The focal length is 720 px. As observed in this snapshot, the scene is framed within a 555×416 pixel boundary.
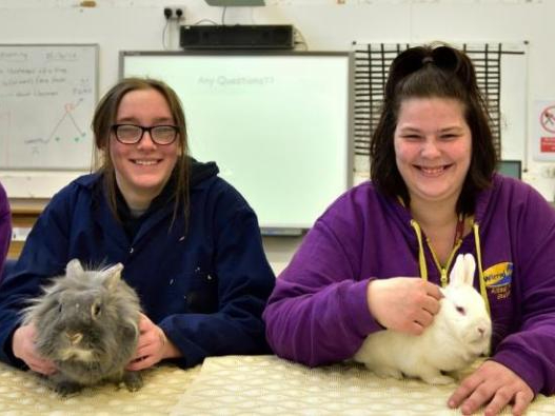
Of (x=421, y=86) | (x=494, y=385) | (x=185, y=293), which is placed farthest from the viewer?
(x=185, y=293)

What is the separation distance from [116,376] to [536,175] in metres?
4.08

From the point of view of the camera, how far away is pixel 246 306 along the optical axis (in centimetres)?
160

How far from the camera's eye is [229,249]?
1.68m

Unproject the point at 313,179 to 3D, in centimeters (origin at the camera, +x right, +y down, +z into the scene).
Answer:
(25, -20, 498)

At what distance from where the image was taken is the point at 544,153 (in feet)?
15.8

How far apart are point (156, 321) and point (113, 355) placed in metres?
0.41

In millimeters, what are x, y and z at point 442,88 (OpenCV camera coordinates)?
(322, -231, 1385)

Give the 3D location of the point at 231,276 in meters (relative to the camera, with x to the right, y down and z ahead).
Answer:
(-0.10, 0.15, 1.64)

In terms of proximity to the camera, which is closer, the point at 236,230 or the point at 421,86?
the point at 421,86

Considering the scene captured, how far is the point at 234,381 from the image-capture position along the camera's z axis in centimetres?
132

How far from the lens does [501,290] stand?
1.45 meters

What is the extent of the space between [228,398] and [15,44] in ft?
15.5

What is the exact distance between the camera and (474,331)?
1258mm

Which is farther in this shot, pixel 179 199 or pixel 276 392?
pixel 179 199

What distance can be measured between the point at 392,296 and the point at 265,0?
4118mm

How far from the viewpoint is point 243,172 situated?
16.6 feet

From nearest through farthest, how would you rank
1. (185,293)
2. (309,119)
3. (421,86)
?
(421,86)
(185,293)
(309,119)

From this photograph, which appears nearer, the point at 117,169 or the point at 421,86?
the point at 421,86

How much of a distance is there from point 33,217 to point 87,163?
2.03 ft

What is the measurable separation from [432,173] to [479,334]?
0.33m

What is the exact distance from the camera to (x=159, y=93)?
1.71 metres

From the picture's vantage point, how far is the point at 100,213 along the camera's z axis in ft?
5.57
